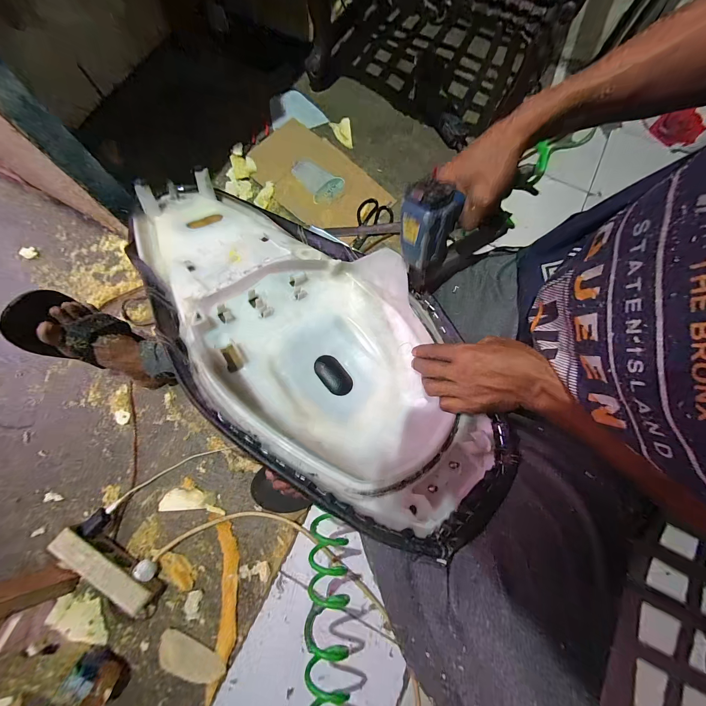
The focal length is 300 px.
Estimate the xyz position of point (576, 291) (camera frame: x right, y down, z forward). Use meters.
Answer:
(0.212, -0.058, 0.283)

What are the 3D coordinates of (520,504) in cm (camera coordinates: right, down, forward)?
(16.3, 14.8, 29.1)

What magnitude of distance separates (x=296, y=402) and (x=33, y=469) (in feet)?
2.033

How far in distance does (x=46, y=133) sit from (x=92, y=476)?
595 millimetres

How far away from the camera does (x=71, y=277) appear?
71.9 centimetres

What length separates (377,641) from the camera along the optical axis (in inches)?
21.43

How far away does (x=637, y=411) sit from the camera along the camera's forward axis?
8.92 inches

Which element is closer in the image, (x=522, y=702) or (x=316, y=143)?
(x=522, y=702)

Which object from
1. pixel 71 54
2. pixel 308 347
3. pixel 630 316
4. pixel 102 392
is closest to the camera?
pixel 630 316

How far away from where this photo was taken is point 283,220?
1.862 ft

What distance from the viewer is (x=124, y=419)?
2.077 feet

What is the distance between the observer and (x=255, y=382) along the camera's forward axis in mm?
391

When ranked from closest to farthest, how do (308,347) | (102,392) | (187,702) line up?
1. (308,347)
2. (187,702)
3. (102,392)

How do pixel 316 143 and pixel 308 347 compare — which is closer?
pixel 308 347

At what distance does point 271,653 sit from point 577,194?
1.283 metres

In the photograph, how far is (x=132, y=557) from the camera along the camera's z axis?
1.836ft

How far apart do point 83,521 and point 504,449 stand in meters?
0.743

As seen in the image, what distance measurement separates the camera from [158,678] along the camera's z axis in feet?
1.713

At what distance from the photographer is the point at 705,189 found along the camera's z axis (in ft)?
0.590

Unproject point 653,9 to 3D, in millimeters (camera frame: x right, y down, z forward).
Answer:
(805, -922, 802)

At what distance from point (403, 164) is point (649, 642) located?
3.861 ft

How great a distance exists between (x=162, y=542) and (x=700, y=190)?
83.3cm

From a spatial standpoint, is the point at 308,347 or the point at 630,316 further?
the point at 308,347
